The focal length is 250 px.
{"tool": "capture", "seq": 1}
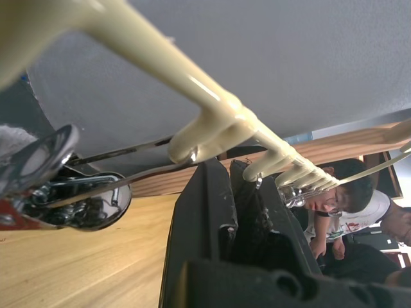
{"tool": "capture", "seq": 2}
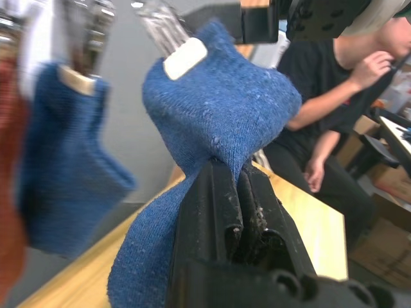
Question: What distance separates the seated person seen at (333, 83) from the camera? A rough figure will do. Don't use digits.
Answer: Thirty-five inches

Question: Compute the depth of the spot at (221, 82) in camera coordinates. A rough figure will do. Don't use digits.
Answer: Four inches

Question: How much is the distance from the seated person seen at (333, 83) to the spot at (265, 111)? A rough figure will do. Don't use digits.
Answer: Thirty-seven inches

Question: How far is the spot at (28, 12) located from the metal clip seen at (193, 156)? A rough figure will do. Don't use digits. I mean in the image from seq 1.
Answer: Two inches

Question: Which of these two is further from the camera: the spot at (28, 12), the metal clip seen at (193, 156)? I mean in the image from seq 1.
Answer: The metal clip seen at (193, 156)

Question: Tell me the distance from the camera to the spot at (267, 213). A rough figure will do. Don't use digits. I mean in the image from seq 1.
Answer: Three inches

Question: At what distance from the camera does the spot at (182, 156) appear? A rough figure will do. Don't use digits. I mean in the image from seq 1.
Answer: Three inches

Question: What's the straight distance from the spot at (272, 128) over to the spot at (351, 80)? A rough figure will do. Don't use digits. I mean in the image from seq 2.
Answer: Thirty-seven inches

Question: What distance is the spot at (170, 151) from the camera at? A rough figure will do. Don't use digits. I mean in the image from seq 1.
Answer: Three inches

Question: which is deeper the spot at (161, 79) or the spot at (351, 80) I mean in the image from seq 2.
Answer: The spot at (351, 80)

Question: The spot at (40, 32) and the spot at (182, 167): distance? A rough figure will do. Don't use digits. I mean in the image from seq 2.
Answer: Four inches

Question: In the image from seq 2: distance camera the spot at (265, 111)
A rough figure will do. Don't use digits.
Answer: Four inches

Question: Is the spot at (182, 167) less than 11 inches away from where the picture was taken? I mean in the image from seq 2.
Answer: Yes

